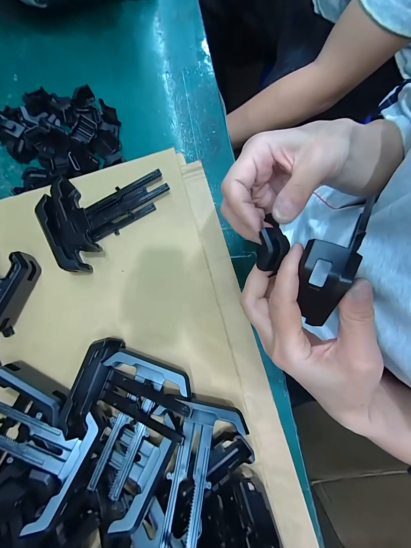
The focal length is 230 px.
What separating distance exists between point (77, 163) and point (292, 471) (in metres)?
0.432

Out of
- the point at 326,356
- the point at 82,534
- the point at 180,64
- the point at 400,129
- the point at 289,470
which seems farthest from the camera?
the point at 180,64

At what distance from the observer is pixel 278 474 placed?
241 millimetres

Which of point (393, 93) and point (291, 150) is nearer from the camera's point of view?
point (291, 150)

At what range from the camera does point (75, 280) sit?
0.273 meters

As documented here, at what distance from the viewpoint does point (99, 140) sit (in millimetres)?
306

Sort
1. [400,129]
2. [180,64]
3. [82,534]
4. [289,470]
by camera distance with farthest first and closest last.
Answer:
[180,64], [400,129], [289,470], [82,534]

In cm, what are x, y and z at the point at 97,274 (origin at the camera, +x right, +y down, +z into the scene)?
(-12.6, 0.0, 27.4)

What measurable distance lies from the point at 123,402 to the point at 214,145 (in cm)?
32.8

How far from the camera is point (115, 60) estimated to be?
0.358 metres

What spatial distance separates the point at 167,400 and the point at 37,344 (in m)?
0.167

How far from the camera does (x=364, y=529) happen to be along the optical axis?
30.6 cm

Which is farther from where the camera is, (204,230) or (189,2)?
(189,2)

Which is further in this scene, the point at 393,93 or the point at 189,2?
the point at 189,2

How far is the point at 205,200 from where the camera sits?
0.279 m

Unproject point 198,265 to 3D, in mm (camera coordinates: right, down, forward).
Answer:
(-8, -10, 268)

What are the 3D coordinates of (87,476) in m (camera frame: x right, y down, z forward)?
(-0.113, 0.195, 0.224)

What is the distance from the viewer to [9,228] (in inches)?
11.14

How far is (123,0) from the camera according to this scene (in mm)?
347

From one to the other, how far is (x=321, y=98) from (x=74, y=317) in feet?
1.632

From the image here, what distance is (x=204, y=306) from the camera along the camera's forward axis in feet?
0.865

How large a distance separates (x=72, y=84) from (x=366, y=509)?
76.8 centimetres

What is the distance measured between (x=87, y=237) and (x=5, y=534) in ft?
0.925
